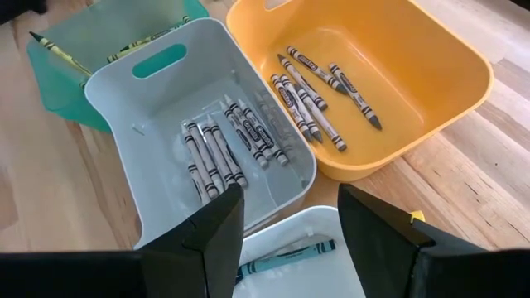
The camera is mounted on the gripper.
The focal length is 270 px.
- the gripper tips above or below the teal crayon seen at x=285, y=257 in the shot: above
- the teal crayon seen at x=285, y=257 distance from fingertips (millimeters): 136
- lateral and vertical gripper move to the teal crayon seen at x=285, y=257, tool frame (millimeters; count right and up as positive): [2, -108]
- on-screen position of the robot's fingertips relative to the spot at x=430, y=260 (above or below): above
